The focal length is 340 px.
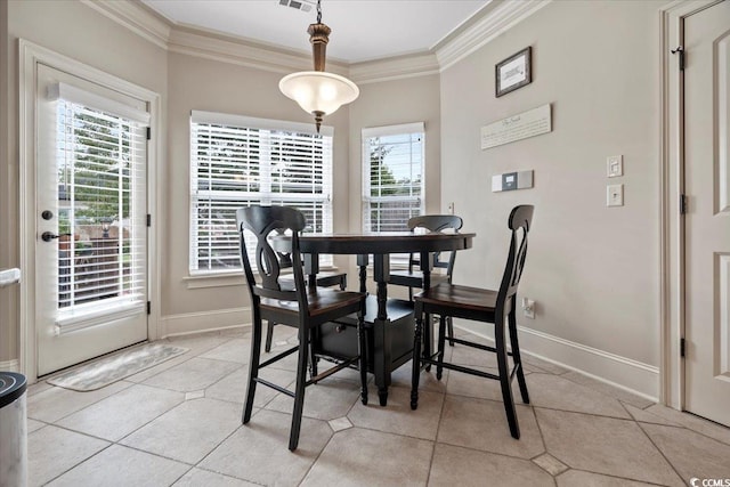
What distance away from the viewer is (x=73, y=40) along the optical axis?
2.33 metres

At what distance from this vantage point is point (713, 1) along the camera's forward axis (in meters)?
1.66

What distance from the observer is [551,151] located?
2416 millimetres

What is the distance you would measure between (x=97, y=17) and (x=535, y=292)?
3.79 metres

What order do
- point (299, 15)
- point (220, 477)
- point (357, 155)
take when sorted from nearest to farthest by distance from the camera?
1. point (220, 477)
2. point (299, 15)
3. point (357, 155)

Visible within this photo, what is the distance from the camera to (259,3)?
268 cm

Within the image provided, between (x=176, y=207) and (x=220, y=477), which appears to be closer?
(x=220, y=477)

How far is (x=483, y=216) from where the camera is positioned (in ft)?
9.86

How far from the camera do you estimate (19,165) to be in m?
2.06

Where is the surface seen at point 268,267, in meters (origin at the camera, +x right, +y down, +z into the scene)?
(-0.45, 0.11, 1.61)

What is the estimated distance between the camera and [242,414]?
1.72 metres

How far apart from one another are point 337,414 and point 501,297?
3.30ft

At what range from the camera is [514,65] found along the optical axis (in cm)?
266

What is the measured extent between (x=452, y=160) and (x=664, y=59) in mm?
1684

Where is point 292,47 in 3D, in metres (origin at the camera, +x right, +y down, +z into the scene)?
(-0.70, -1.90, 3.33)

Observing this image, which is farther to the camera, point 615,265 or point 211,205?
point 211,205

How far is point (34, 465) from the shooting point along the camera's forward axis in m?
1.37

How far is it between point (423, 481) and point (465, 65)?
3.22m

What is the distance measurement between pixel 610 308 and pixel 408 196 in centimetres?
203

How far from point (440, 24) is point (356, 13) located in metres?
0.75

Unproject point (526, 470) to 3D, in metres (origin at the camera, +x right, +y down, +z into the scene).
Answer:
(0.63, 0.89, 1.34)

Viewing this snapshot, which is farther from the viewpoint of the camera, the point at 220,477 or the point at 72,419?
the point at 72,419

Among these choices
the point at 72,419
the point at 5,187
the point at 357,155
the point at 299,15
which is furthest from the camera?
the point at 357,155
